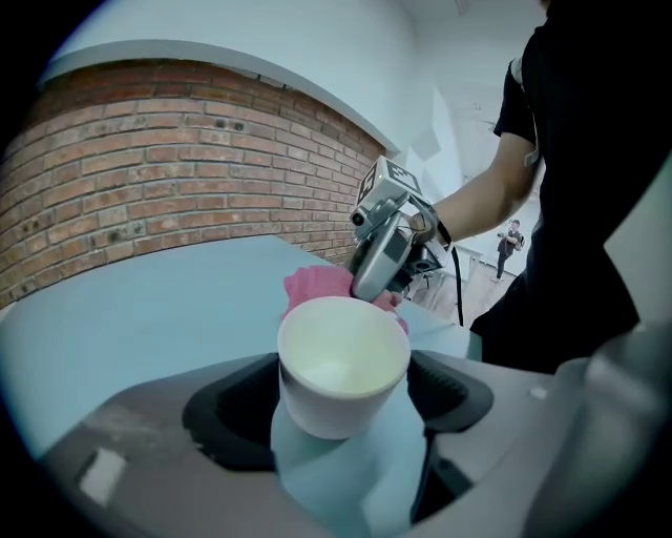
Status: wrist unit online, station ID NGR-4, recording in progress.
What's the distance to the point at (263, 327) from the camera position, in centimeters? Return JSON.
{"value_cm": 20.3}
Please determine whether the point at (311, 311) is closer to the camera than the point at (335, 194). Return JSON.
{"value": true}
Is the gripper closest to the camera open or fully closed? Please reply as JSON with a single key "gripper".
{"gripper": "open"}
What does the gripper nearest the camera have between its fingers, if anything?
It has a white cup between its fingers.
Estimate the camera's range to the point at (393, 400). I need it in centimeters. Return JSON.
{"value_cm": 13.3}
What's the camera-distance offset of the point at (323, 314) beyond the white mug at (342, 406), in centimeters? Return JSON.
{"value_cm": 3.6}
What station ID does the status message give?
The station ID is NGR-4.
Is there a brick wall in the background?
Yes, there is.
